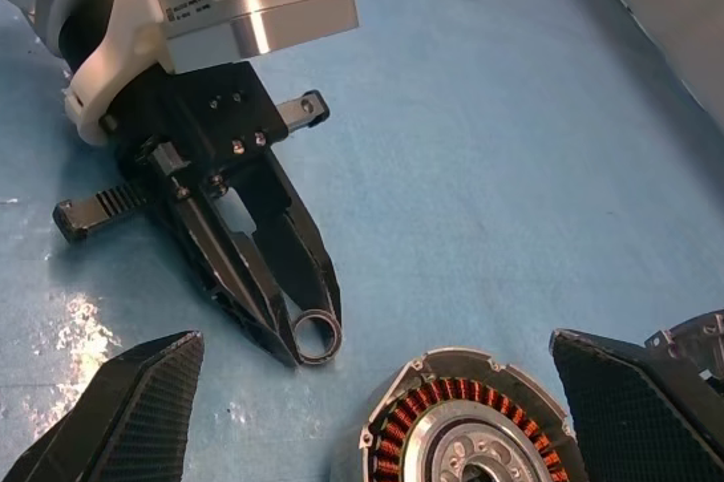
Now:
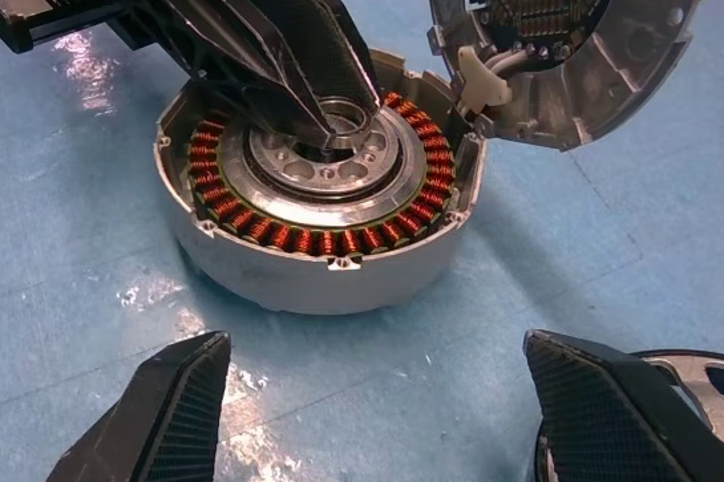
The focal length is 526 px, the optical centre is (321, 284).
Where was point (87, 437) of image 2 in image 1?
on the gripper
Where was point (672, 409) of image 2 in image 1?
on the gripper
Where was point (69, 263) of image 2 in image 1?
out of view
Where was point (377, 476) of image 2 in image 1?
out of view
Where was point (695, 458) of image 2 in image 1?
on the gripper
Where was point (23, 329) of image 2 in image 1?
out of view
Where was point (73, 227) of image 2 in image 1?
out of view
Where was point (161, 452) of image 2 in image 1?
on the gripper
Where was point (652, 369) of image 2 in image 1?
on the gripper
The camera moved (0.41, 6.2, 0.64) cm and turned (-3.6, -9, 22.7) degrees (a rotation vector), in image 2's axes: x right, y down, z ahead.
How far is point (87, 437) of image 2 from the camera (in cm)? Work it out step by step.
Match in image 1: it moves with the camera, so can't triangulate
Depth by eye ≈ 6.7 cm
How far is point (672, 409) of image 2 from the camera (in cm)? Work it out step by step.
Match in image 1: it moves with the camera, so can't triangulate
Depth by eye ≈ 6.9 cm
